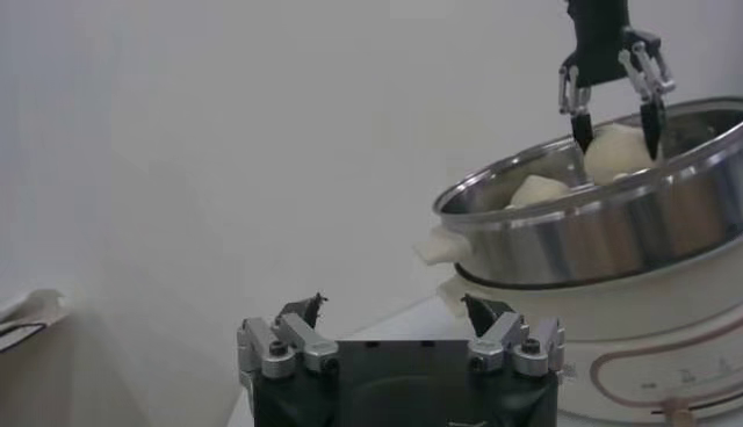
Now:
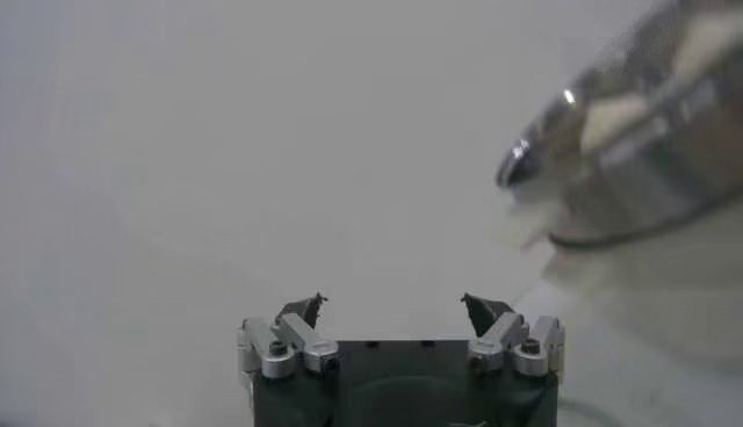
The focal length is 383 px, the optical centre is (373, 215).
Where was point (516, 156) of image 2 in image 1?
[458, 189]
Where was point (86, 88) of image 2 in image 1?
out of view
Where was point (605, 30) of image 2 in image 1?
hidden
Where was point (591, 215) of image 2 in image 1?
[489, 259]
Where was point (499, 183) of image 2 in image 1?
[437, 206]
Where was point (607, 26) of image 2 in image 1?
hidden
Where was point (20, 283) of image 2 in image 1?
out of view
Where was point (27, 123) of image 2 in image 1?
out of view
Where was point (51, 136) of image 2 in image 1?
out of view
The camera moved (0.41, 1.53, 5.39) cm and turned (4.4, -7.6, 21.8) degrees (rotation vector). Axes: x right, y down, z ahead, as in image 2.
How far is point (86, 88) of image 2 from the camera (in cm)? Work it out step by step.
Same point in image 1: out of view, so can't triangulate
Depth by eye ≈ 53.0 cm
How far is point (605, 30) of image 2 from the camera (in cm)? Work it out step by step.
Same point in image 1: hidden, so can't triangulate
Depth by eye ≈ 54.5 cm
